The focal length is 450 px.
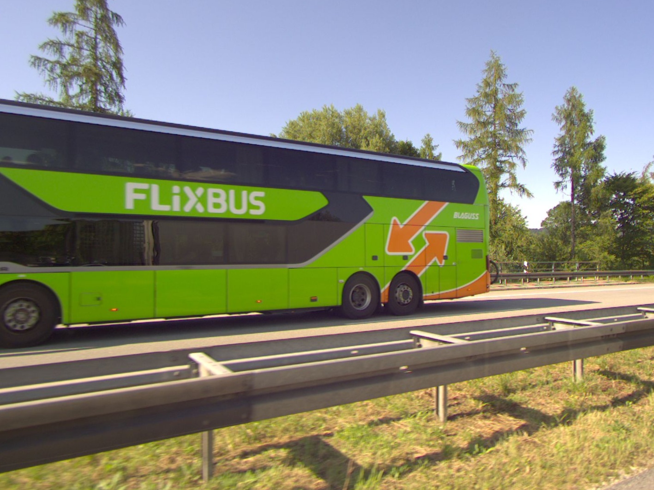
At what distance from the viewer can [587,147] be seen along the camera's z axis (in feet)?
102

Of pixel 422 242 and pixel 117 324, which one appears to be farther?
pixel 422 242

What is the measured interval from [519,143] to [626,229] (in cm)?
1189

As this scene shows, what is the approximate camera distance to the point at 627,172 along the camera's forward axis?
34900mm

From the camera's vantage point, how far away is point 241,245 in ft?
30.6

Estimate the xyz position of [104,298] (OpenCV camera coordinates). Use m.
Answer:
(-3.91, 0.90, 8.00)

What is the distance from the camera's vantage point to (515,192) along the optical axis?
45.4ft

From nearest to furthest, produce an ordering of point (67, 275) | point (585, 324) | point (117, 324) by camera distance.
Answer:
point (585, 324)
point (67, 275)
point (117, 324)

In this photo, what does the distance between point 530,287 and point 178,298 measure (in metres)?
16.3

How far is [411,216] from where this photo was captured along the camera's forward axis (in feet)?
37.7

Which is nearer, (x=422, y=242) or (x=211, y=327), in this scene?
(x=211, y=327)

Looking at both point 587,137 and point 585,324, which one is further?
point 587,137

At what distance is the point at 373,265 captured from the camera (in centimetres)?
1100

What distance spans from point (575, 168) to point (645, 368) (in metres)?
30.2

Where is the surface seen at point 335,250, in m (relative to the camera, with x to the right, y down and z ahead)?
(0.19, 0.13, 10.55)

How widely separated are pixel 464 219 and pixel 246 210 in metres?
6.41

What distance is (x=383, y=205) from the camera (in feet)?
36.9

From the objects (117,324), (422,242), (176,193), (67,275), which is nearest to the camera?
(67,275)

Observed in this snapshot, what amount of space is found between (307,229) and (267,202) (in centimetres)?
113

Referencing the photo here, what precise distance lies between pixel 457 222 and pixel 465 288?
5.84 ft

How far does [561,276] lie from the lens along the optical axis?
26.6 metres

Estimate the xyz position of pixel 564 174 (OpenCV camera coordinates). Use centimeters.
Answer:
(1772, -507, 3384)

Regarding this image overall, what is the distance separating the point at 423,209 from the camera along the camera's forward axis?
11880 mm
